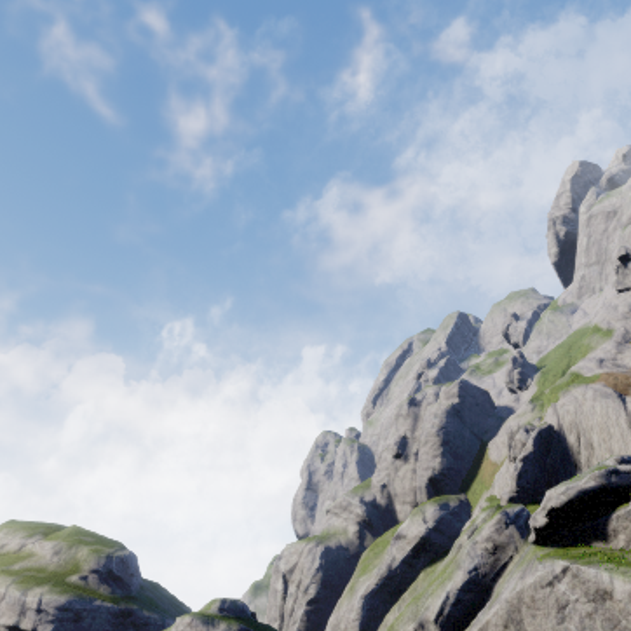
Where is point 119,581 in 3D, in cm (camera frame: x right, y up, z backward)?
(-2137, -2916, -5754)

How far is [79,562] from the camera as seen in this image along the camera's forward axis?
57.3 meters

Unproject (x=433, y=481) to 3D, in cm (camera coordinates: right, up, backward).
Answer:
(1642, -2347, -7535)

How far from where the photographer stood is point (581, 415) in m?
61.3

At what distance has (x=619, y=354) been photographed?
73430 mm

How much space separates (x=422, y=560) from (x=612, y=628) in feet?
127

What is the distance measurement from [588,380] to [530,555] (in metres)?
34.1

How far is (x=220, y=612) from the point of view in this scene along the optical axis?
3986 centimetres

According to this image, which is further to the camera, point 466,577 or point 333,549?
point 333,549

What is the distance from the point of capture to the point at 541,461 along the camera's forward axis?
5951 cm

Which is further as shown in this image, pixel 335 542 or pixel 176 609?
pixel 335 542

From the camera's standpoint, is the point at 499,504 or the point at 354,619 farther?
the point at 354,619

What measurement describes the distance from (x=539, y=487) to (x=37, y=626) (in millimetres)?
51909

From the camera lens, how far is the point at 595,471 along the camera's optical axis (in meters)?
36.0

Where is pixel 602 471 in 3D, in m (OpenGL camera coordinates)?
(18.99, -10.48, -35.98)

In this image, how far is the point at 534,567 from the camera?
113ft

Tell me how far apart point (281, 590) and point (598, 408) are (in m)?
44.9

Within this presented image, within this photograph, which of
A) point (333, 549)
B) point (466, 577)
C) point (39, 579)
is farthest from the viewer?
point (333, 549)

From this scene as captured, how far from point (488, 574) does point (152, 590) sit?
135 ft

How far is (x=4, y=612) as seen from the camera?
4978 centimetres

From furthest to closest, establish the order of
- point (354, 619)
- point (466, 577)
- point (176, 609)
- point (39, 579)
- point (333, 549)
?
1. point (333, 549)
2. point (176, 609)
3. point (354, 619)
4. point (39, 579)
5. point (466, 577)

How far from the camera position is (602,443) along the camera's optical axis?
5813 centimetres

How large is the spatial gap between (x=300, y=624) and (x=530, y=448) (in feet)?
114
